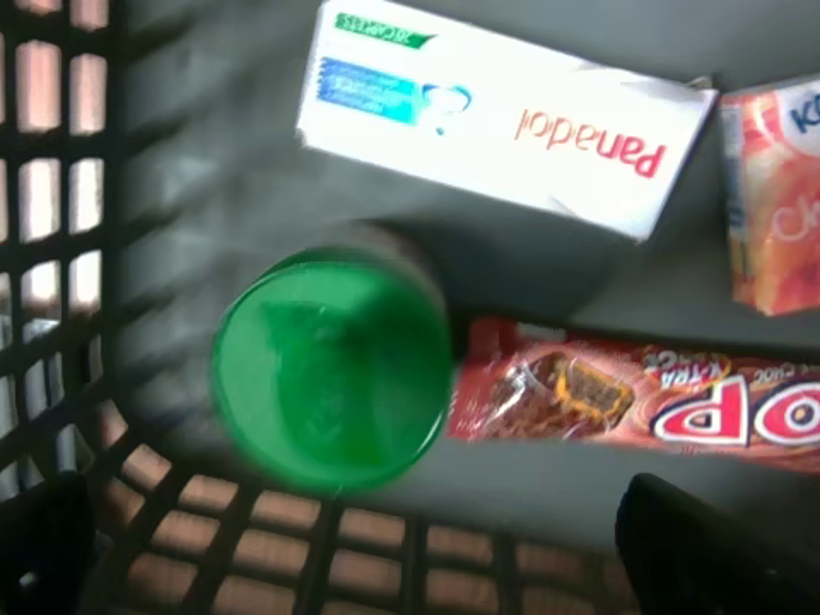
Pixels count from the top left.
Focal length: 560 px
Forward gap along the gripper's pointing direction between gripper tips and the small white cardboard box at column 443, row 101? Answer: ~4.9 in
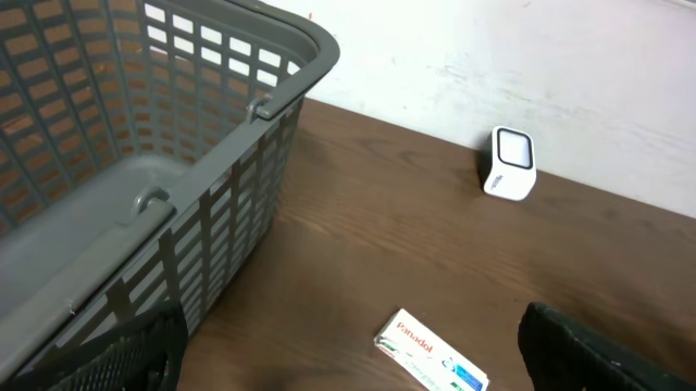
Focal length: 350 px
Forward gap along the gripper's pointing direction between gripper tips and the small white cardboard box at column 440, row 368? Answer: ~7.7 in
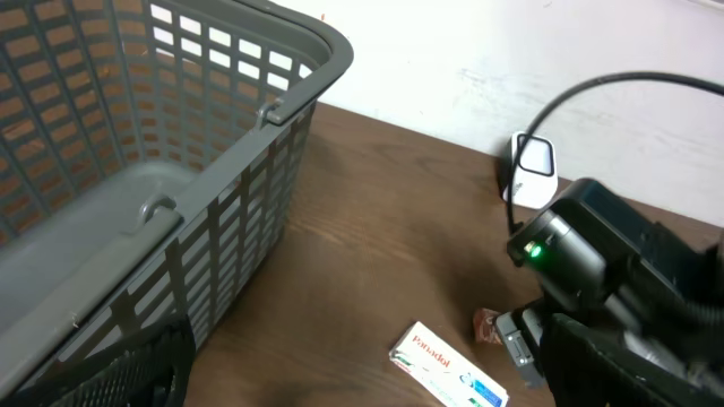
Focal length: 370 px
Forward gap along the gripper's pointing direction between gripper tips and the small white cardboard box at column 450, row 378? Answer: ~7.9 in
